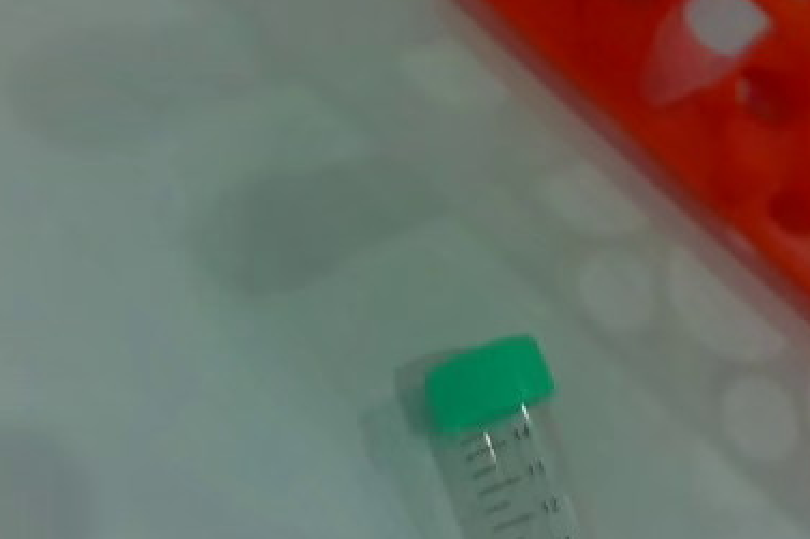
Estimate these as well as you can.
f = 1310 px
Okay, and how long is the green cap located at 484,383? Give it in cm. 2 cm
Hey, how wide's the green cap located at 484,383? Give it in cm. 1 cm
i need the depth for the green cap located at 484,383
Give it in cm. 22 cm
